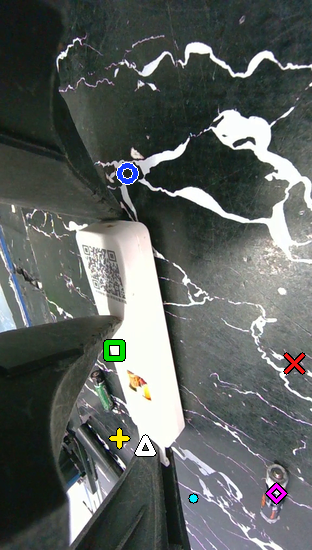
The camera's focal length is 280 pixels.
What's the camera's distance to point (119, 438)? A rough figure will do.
305 mm
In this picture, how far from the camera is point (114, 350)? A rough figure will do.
168 mm
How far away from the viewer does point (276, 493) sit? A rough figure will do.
142 mm
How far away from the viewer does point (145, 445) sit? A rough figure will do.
188 mm
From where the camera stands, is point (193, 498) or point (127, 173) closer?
point (127, 173)
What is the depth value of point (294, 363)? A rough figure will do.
114 mm
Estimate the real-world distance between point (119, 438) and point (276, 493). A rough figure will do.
204 mm
